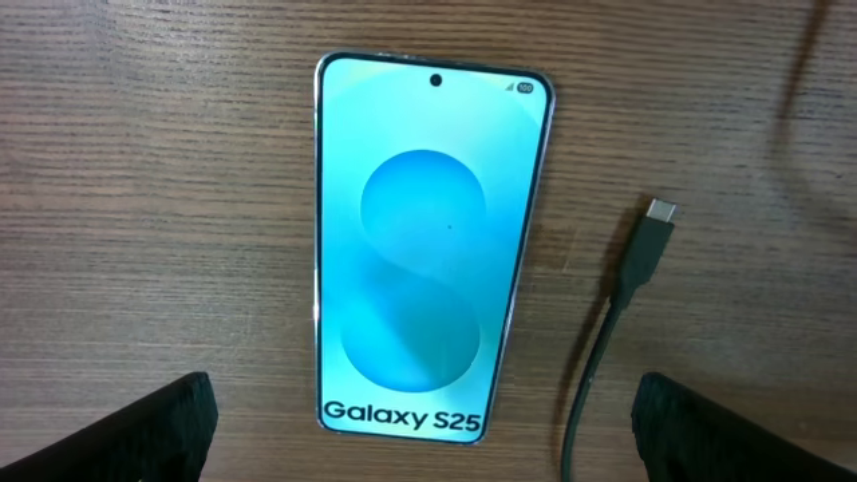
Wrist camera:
Query: Gripper-frame vertical error to the phone at pixel (x=429, y=241) in inches?
Result: Just 0.3 inches up.
Query: How far into the scene is the phone at pixel (x=429, y=241), counting from the camera in inches?
Result: It's about 5.7 inches away.
